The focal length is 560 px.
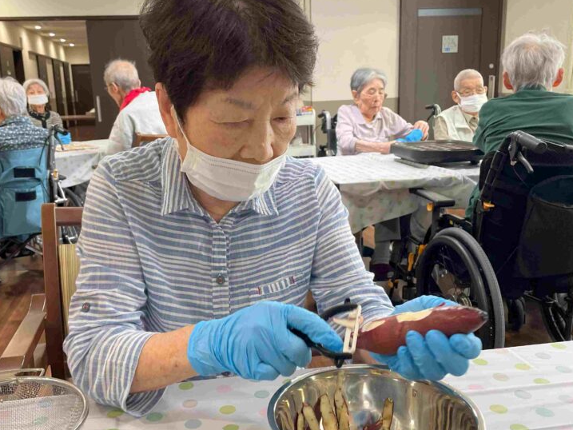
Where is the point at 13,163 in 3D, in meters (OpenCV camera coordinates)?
(-1.43, -0.27, 2.85)

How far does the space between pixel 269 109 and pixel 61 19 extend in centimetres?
654

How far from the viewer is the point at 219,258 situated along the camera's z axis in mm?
985

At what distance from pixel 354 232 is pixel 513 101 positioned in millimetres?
914

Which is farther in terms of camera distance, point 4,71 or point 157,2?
point 4,71

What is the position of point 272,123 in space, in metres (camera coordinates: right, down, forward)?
(-0.02, -0.15, 0.89)

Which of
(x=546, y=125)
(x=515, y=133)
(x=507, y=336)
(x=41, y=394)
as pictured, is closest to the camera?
(x=41, y=394)

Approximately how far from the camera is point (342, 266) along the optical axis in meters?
1.06

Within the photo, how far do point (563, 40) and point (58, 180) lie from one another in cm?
441

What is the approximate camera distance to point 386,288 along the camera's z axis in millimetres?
2942

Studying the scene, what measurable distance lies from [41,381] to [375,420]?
44cm

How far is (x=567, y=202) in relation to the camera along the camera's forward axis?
1.86m

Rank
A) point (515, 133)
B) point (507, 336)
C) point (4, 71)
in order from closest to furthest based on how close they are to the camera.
point (515, 133) < point (507, 336) < point (4, 71)

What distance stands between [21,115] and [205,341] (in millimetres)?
2787

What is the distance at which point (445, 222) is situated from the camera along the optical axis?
2387mm

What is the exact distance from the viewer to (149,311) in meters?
0.99

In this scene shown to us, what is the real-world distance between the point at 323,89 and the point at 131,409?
544 centimetres

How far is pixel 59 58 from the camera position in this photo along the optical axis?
49.2ft

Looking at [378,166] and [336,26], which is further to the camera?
[336,26]

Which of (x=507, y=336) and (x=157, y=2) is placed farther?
(x=507, y=336)

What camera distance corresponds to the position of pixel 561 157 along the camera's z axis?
1.77m

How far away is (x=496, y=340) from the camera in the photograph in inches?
72.0

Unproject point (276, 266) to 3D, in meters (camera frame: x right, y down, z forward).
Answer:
(-0.02, 0.10, 1.03)
